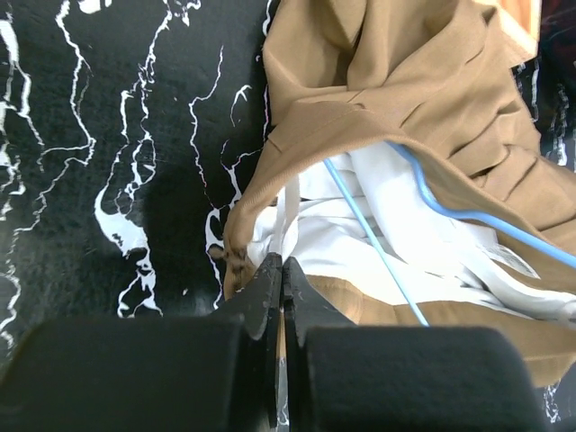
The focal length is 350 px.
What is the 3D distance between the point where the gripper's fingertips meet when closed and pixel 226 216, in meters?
0.06

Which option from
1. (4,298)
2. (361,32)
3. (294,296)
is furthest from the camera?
(361,32)

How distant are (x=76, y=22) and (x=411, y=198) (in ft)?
0.64

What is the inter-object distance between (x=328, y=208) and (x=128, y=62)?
0.428 feet

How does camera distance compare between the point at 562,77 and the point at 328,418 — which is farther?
the point at 562,77

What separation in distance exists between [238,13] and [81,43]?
89 millimetres

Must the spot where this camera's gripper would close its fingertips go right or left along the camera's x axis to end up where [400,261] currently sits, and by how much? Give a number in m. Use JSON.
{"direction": "right", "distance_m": 0.072}

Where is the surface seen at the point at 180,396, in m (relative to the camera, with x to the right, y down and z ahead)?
(-0.009, 0.015, 0.030)

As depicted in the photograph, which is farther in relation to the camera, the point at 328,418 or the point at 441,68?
the point at 441,68

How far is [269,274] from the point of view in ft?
0.38

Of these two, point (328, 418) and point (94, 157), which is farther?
point (94, 157)

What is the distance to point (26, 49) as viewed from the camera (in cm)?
15.0

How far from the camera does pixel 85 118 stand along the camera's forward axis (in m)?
0.16

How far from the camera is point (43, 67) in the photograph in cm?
15.3

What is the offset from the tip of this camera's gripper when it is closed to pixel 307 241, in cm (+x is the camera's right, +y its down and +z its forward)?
(1.1, -0.7, 3.7)

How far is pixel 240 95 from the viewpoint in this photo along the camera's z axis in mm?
206

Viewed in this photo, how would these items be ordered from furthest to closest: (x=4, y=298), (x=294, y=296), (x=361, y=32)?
(x=361, y=32), (x=4, y=298), (x=294, y=296)

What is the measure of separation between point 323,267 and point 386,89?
11.9 centimetres

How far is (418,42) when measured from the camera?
9.05 inches

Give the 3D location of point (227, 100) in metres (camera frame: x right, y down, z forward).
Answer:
(-0.036, -0.068, 0.201)

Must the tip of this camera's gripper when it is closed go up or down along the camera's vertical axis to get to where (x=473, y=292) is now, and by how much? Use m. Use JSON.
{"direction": "down", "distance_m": 0.032}

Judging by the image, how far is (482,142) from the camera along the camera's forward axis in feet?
0.82

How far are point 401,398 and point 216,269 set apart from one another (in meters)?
0.17

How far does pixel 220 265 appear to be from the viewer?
197mm

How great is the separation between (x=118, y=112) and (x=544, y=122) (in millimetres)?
497

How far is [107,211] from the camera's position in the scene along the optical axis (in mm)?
165

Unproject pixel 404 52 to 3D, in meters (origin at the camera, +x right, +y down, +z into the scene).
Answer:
(0.076, -0.110, 0.229)
